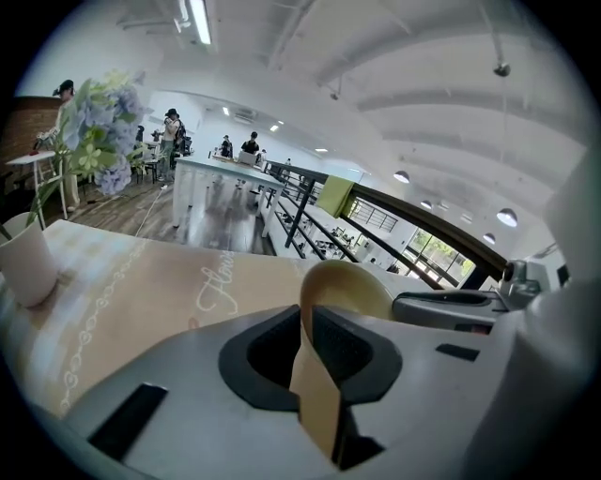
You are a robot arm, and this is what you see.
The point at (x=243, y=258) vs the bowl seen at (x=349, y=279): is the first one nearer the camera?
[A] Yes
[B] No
B
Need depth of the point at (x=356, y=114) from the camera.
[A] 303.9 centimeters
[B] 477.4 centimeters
A
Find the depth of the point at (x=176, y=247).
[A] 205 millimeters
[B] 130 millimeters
A
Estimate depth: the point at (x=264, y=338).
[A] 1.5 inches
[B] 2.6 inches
B
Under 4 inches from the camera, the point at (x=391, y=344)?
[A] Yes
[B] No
A
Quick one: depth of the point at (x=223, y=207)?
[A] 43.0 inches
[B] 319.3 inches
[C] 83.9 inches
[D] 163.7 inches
C
